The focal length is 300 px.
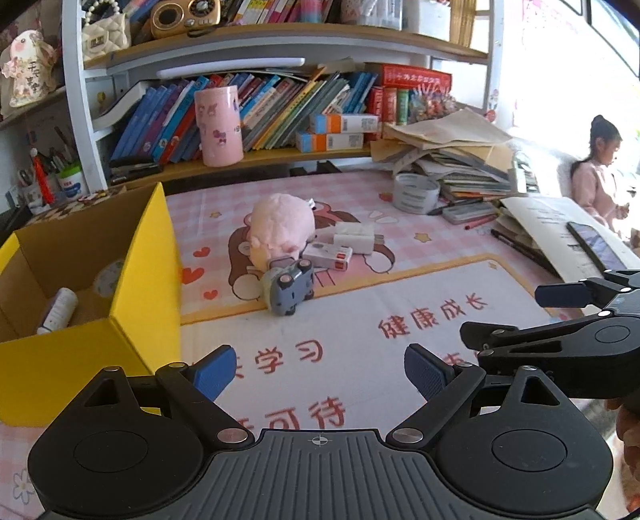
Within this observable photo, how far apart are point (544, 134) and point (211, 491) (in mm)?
1441

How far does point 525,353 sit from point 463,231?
14.37 inches

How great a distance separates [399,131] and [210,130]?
366mm

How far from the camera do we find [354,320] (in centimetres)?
28.7

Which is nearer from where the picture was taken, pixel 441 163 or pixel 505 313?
pixel 505 313

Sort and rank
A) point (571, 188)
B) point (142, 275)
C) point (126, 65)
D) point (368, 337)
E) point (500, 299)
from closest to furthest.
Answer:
point (142, 275), point (368, 337), point (500, 299), point (126, 65), point (571, 188)

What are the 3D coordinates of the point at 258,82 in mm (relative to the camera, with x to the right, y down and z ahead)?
(-132, -401, 518)

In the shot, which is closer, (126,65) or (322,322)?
(322,322)

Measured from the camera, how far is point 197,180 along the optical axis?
59.4cm

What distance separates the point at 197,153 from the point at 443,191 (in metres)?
0.52

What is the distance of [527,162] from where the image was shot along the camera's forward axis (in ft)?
1.66

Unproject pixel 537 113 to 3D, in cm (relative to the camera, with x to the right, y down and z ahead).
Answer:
(90.2, -67.9, 87.1)

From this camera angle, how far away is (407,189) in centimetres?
44.7

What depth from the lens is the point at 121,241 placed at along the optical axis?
0.29m

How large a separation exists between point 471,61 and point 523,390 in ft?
2.73

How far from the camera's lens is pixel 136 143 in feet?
1.70

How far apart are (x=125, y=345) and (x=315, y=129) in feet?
1.84

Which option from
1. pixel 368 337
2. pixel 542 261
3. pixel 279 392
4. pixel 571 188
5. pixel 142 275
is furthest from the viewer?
pixel 571 188

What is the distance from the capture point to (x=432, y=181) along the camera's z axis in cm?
48.0

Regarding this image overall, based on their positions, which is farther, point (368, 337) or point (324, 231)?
point (324, 231)

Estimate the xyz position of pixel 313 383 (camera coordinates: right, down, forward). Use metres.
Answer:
(-0.007, 0.088, 0.233)

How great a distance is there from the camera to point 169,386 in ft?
0.25

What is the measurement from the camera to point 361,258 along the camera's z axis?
36.6cm
